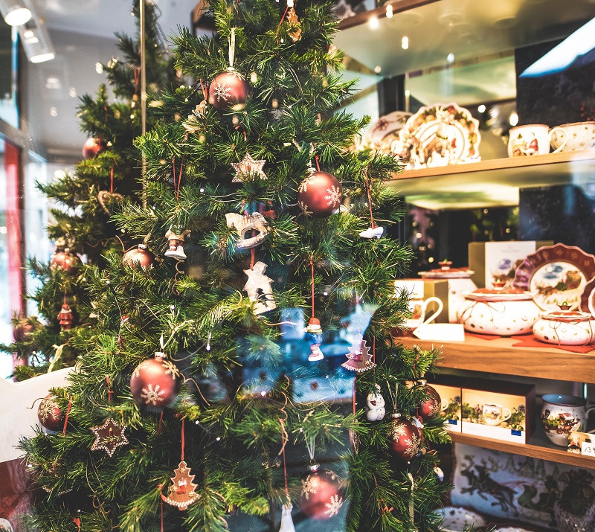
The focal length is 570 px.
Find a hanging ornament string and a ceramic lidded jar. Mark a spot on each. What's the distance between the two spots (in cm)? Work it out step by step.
Hanging ornament string: at (282, 452), depth ≈ 96.3 cm
Ceramic lidded jar: at (498, 312), depth ≈ 134.0 cm
Difference in the image plane ≈ 54.2 cm
Depth difference = 134.0 - 96.3 = 37.7 cm
Total distance = √(difference in the image plane² + depth difference²) = √(54.2² + 37.7²) = 66.0 cm
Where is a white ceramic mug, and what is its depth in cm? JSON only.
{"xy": [534, 140], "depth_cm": 130.2}
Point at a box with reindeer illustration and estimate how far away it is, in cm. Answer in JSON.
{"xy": [498, 410], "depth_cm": 132.4}
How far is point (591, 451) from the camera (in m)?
1.21
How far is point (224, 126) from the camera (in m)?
1.02
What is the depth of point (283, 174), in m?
1.00
